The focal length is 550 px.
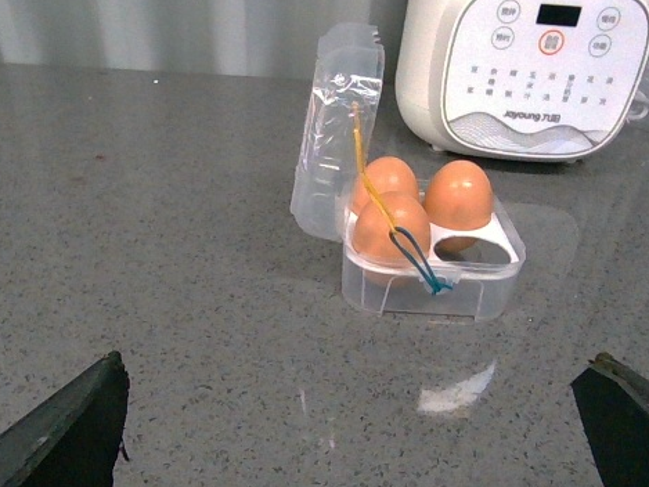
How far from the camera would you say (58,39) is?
71.3 cm

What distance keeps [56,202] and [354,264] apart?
9.48 inches

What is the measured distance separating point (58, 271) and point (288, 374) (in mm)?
161

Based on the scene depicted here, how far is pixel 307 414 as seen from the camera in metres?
0.245

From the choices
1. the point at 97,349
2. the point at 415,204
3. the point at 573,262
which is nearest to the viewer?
the point at 97,349

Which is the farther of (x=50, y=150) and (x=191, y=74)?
(x=191, y=74)

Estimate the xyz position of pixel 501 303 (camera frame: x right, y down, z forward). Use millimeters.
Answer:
(98, 33, 309)

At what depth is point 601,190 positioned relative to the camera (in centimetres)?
47.9

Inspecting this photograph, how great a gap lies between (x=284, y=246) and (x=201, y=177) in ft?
0.414

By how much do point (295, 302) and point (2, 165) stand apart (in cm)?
30.3

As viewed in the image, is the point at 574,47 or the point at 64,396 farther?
the point at 574,47

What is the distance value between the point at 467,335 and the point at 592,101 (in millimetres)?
263

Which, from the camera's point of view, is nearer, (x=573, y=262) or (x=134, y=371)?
(x=134, y=371)

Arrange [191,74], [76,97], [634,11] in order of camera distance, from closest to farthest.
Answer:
[634,11]
[76,97]
[191,74]

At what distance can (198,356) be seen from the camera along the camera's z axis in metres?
0.272

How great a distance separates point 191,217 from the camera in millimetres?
392

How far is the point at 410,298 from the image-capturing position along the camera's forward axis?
0.994ft

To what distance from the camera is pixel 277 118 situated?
23.24 inches

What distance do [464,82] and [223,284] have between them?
264mm

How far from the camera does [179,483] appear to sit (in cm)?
21.1

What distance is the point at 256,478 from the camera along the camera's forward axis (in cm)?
21.6

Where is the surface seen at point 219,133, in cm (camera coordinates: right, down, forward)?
(-10.3, -10.8, 54.2)

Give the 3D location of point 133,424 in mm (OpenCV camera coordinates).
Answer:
(-83, 78, 234)
